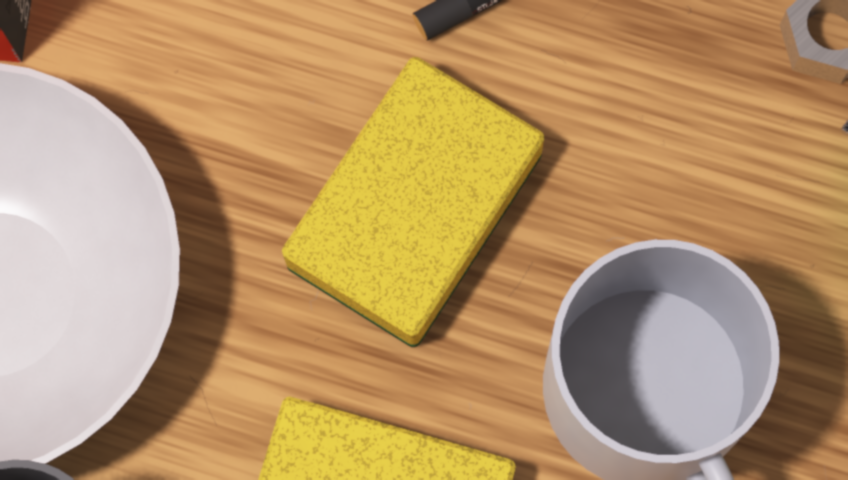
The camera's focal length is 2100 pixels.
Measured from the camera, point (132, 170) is 35.3 inches away.
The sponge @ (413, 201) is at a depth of 35.5 inches.
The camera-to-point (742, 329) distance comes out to 34.7 inches.
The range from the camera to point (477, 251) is 36.2 inches.
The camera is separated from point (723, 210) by 36.7 inches.
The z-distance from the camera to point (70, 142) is 36.0 inches.
